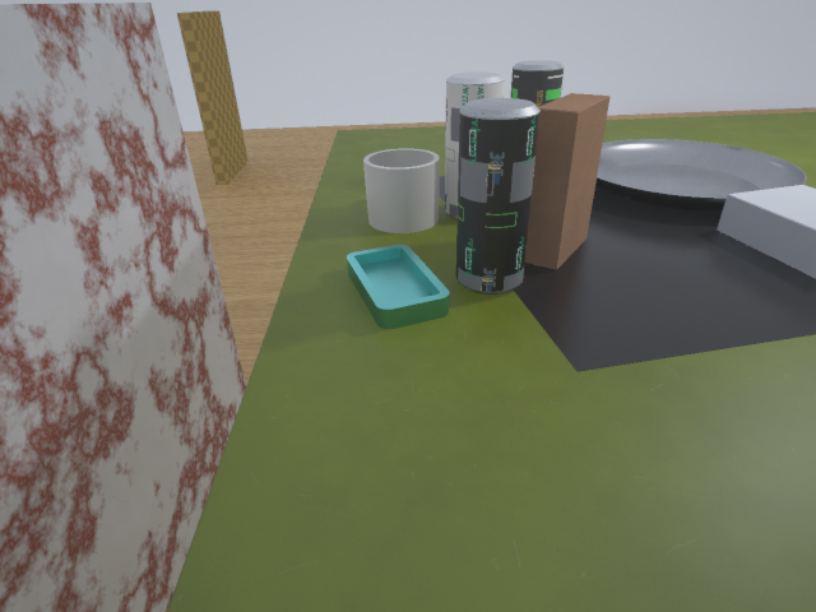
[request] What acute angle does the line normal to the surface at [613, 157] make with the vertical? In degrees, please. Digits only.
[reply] 30
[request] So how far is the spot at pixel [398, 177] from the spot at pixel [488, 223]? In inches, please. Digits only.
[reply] 5.6
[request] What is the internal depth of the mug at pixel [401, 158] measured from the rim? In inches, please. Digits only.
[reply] 2.3
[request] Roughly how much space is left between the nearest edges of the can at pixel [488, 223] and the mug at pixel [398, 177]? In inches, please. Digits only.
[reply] 3.6
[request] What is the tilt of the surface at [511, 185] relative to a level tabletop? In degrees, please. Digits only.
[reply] 90
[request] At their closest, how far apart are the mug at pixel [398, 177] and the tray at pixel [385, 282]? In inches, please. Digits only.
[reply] 2.4
